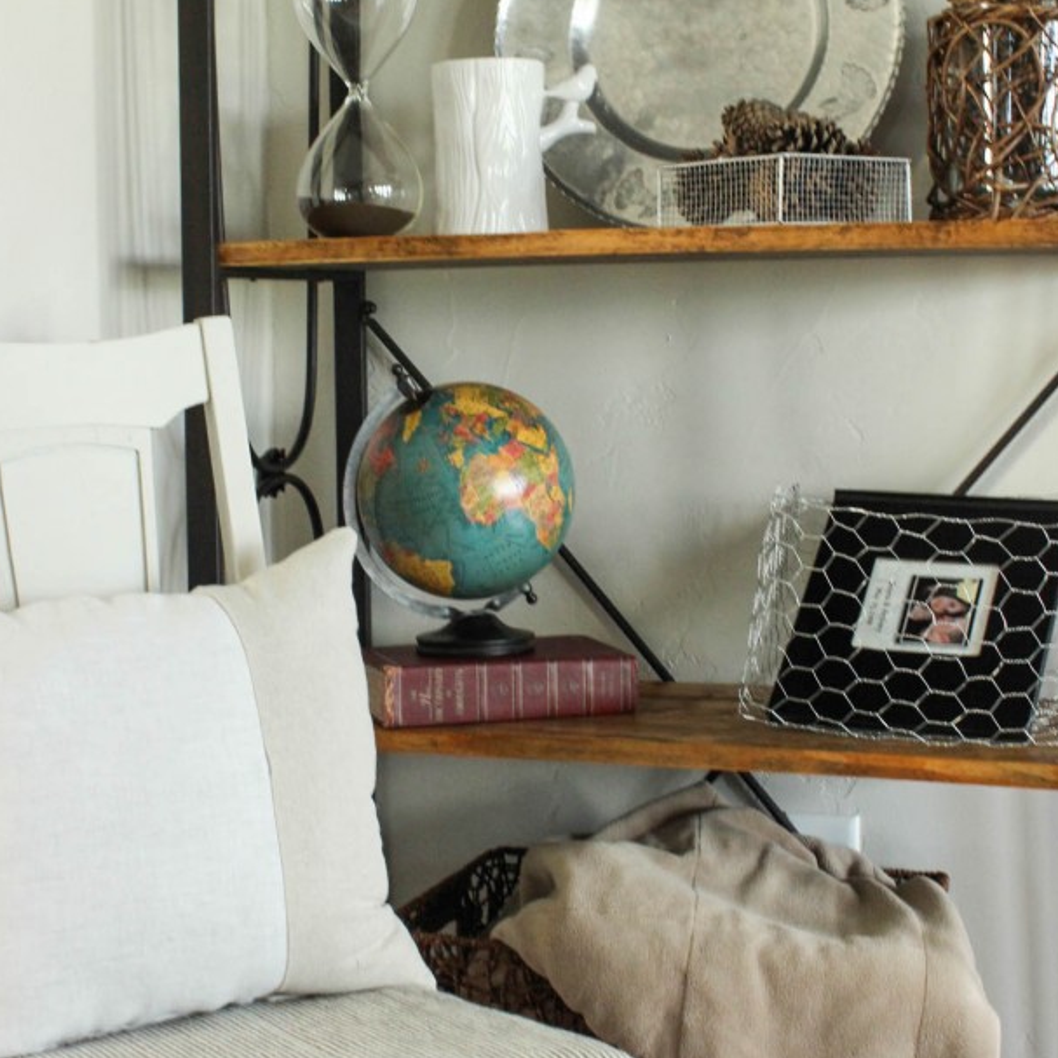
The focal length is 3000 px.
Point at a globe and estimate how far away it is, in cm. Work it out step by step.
Location: (461, 506)
Edge pixels: (454, 384), (471, 649)
Size in the image = √((471 − 454)² + (649 − 384)²) = 266 px
Physical size ≈ 24.5 cm
Distance = focal length × physical size ÷ size in the image = 3000 × 24.5 ÷ 266 = 276.3 cm
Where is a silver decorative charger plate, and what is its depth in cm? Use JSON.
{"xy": [699, 0], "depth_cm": 293.4}
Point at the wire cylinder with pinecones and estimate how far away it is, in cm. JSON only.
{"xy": [1010, 89], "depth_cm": 260.4}
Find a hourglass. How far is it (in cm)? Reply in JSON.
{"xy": [356, 47], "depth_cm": 280.4}
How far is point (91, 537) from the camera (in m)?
2.577
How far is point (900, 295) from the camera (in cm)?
292.7
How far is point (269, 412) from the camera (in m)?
3.152
